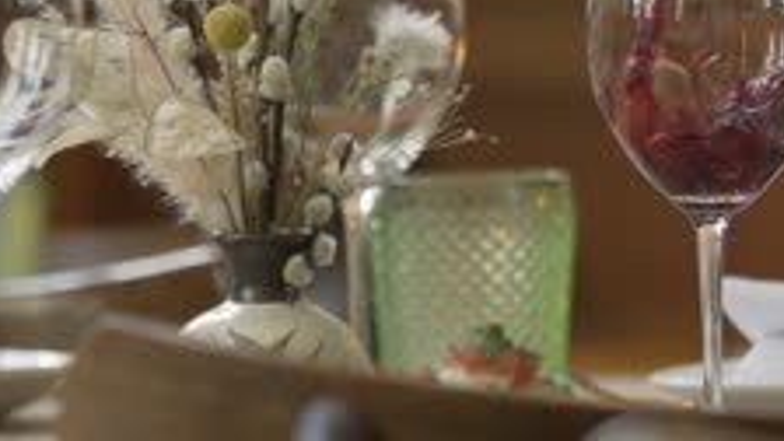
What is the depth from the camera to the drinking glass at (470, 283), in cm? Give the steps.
Opposite edges: (543, 167), (543, 381)
Real size across the line of sight ≈ 9.2 cm
Size in pixels = 381 - 167 = 214 px
Focal length ≈ 6130 px
Depth = focal length · real size / size in pixels = 6130 · 9.2 / 214 = 263.5 cm
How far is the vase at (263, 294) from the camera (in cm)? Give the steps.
Opposite edges: (179, 332), (354, 332)
Real size across the line of sight ≈ 6.8 cm
Size in pixels = 354 - 179 = 175 px
Depth = focal length · real size / size in pixels = 6130 · 6.8 / 175 = 238.2 cm
